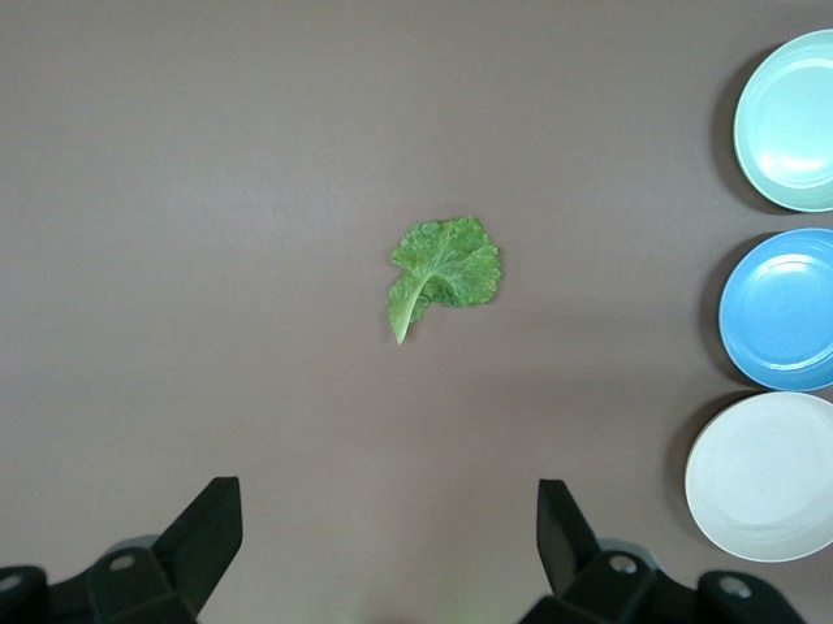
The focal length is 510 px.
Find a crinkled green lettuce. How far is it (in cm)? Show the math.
Location: (449, 260)
Opposite edges: (388, 293), (491, 243)
Span in pixels = √((491 - 388)² + (293 - 243)²) = 114 px
True span ≈ 14.0 cm
Distance from the camera = focal length × true span / span in pixels = 510 × 14.0 / 114 = 62.6 cm
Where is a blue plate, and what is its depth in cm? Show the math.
Location: (776, 302)
Opposite edges: (775, 235), (775, 389)
Span in pixels = 389 - 235 = 154 px
True span ≈ 18.7 cm
Distance from the camera = focal length × true span / span in pixels = 510 × 18.7 / 154 = 61.9 cm
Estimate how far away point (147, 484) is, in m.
0.672
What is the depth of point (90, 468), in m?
0.670
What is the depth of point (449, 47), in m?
0.592
